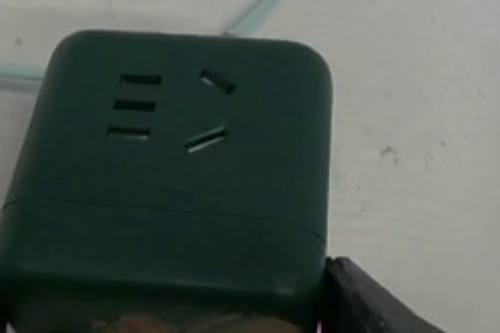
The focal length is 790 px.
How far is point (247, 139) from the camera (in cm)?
14.0
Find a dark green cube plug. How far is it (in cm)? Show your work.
Location: (159, 251)
Endpoints: (9, 198), (324, 231)
Size in the image = sqrt((324 - 9)^2 + (231 - 198)^2) = 317 px
Physical size: about 5.4 cm
Depth = focal length * physical size / size in the image = 790 * 5.4 / 317 = 13.5 cm
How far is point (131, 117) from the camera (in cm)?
14.3
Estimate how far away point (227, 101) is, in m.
0.14
